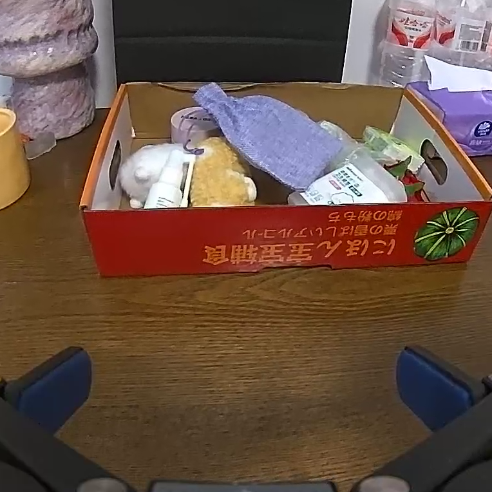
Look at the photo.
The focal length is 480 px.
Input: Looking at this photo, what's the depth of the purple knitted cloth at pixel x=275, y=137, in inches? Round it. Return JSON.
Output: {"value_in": 16}
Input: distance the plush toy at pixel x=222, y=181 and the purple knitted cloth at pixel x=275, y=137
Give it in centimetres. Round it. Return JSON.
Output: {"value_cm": 7}
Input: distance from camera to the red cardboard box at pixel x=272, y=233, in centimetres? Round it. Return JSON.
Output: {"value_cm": 35}
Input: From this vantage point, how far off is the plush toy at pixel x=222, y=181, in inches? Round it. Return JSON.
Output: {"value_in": 15}
